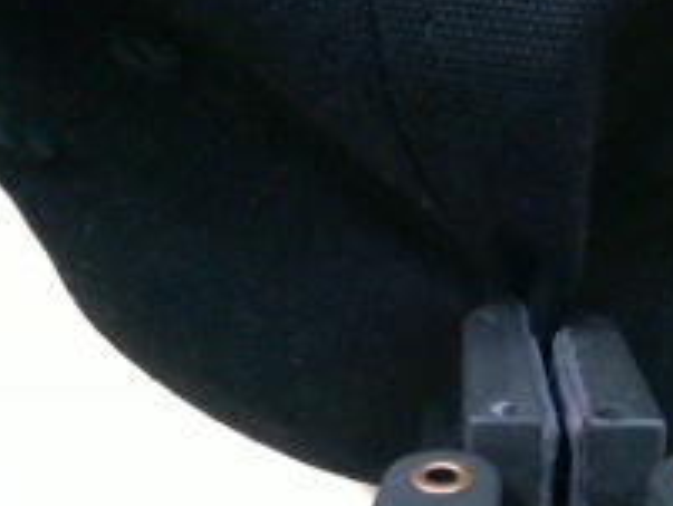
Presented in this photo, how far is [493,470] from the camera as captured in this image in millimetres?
69

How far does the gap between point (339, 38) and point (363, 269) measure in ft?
0.113

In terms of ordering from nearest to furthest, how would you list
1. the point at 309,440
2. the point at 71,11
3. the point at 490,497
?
the point at 490,497 < the point at 71,11 < the point at 309,440

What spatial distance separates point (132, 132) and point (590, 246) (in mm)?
60

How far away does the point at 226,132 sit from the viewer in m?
0.092

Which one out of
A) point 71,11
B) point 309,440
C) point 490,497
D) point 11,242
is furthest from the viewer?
point 11,242

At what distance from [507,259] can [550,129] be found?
0.075 feet

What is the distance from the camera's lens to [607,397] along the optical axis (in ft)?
0.246

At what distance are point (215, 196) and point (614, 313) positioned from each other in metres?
0.059

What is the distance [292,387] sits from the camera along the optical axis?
0.114 meters

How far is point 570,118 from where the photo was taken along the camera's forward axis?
2.95 inches

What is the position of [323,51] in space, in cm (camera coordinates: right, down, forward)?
(-0.1, -2.0, 7.5)

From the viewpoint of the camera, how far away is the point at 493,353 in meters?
0.086

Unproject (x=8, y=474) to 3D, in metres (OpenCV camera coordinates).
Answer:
(-0.090, 0.062, 0.216)

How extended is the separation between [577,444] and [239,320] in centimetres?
5.2

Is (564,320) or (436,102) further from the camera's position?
(564,320)

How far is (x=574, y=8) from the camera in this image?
2.70 inches

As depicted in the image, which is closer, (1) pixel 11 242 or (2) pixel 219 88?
(2) pixel 219 88

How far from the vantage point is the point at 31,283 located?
0.959ft

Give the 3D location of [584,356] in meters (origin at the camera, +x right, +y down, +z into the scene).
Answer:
(0.030, 0.013, 0.085)

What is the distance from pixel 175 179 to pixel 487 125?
0.133 feet

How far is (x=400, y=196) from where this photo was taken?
0.092m
